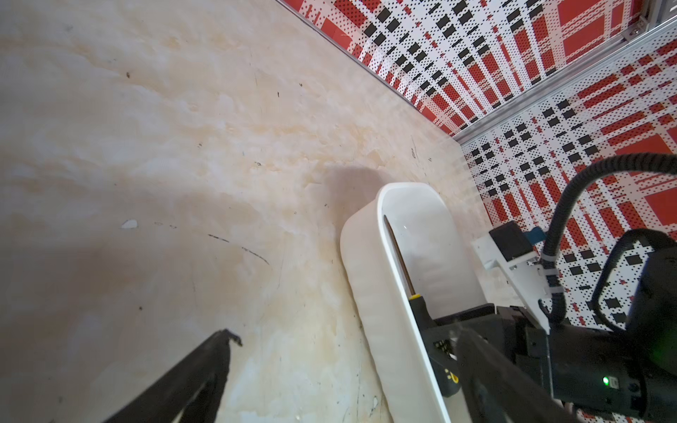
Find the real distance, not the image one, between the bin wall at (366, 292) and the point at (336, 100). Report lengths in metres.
0.272
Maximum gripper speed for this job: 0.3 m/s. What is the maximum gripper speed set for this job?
0.3 m/s
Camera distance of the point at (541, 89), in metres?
0.661
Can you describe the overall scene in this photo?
A smooth white container with rounded corners sits on a cream, marble-patterned surface with dark scuffs and specks. Part of a black robotic device with a thick ribbed cable is at the right, next to the container. Perforated panels with a red, black and white plaid pattern stand behind it.
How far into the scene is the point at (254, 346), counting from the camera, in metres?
0.157
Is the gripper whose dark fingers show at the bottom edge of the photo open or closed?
Open
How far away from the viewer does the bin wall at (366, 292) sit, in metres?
0.207
